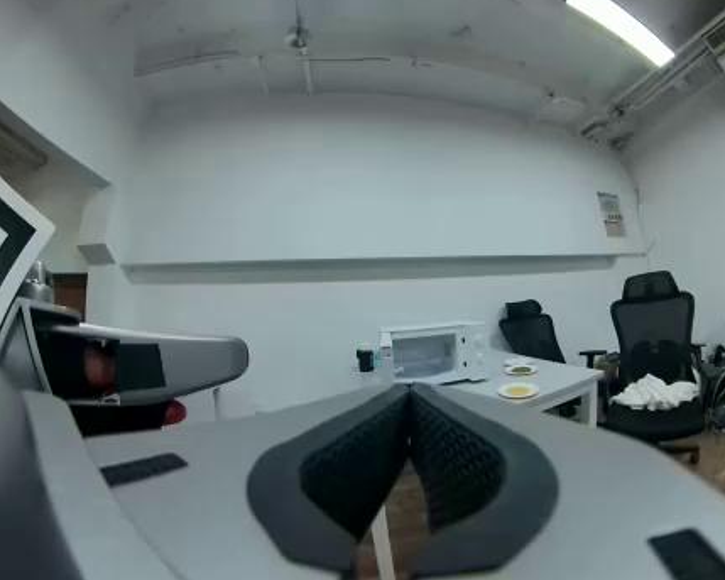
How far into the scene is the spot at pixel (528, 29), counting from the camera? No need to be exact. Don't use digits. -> one hundred twenty-six centimetres
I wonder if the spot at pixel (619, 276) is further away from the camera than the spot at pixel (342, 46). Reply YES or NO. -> YES
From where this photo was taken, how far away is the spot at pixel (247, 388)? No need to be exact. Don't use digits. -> one hundred ninety-nine centimetres
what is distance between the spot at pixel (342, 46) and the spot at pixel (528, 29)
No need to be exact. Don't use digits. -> one hundred seventy-two centimetres
